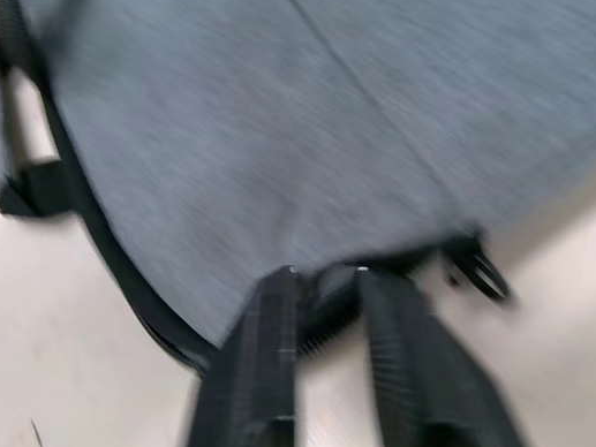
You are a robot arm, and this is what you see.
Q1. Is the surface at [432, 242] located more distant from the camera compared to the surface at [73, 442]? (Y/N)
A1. N

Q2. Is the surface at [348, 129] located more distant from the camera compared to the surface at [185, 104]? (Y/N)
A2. N

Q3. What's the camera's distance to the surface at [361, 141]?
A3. Roughly 0.115 m from the viewpoint.

